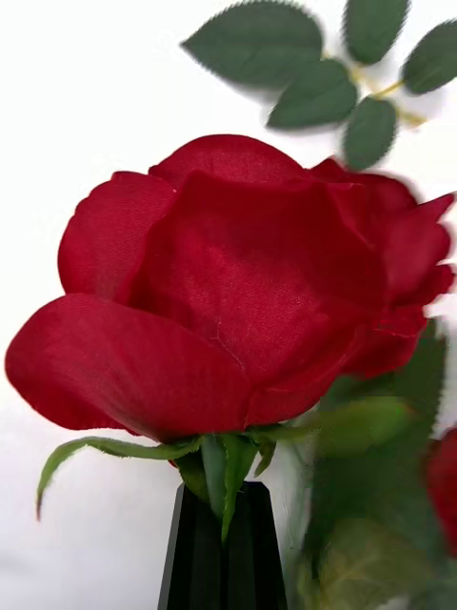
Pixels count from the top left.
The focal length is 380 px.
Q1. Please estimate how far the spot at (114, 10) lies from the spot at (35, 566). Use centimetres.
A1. 27.9

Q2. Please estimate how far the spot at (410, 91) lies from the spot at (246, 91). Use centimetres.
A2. 9.4

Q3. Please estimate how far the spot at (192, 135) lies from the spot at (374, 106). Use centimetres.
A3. 10.4

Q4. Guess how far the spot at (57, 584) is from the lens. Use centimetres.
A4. 16.6

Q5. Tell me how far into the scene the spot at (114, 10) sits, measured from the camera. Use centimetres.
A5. 19.8

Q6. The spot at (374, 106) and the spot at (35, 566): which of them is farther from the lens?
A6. spot at (374, 106)

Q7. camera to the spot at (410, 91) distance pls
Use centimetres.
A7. 21.0

